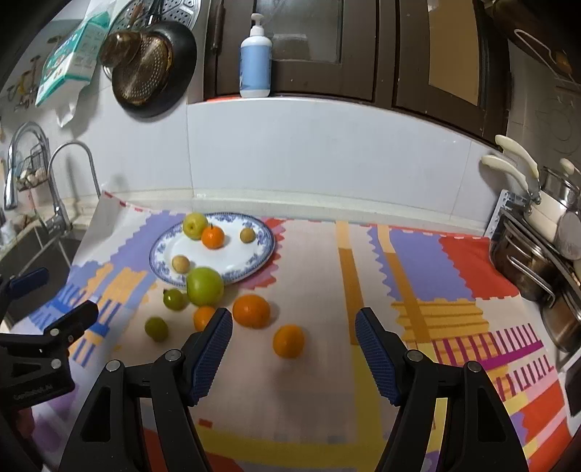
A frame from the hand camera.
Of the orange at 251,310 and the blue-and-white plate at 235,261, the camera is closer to the orange.
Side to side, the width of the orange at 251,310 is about 41 mm.
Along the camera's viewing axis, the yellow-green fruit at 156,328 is 206 mm out.
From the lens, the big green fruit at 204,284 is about 236 mm away.
